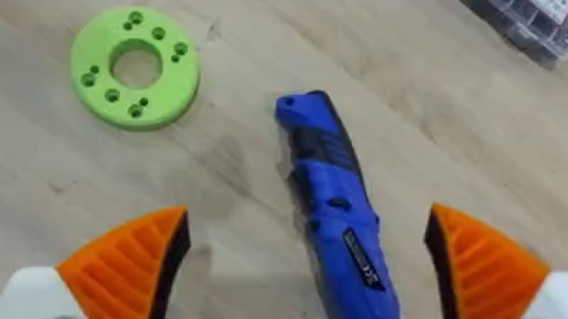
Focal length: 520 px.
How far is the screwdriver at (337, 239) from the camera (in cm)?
37.1
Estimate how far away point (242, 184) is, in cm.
40.6
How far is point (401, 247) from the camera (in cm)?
43.7
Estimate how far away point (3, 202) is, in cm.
36.1
